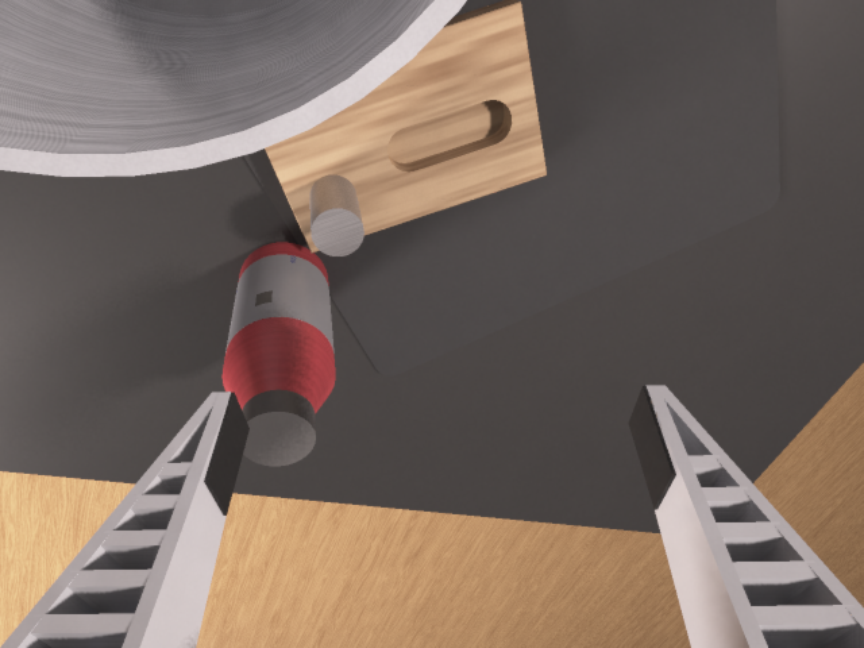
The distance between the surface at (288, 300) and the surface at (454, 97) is 125 mm.
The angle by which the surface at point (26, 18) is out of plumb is 4 degrees.
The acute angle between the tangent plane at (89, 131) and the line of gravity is 0 degrees.
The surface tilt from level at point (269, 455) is 0 degrees.
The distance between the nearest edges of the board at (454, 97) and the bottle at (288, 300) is 6 mm.
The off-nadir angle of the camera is 36 degrees.
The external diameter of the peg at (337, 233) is 24 mm.
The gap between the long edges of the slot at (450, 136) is 22 mm.
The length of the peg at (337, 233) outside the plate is 43 mm.
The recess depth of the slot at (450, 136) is 13 mm.
